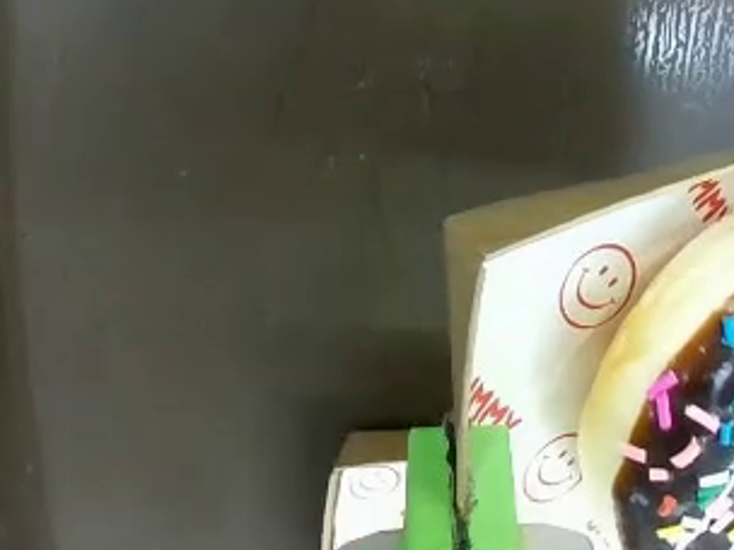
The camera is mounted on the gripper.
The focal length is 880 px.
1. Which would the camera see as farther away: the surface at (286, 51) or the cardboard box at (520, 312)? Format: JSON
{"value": "surface at (286, 51)"}
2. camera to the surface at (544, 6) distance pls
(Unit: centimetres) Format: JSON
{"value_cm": 24.9}
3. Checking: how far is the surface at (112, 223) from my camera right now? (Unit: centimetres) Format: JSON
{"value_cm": 27.3}
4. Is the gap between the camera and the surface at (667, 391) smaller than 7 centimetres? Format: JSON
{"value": false}
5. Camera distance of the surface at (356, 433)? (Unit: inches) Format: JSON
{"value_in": 11.9}
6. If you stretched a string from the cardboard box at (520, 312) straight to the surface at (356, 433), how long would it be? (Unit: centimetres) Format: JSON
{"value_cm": 18.7}
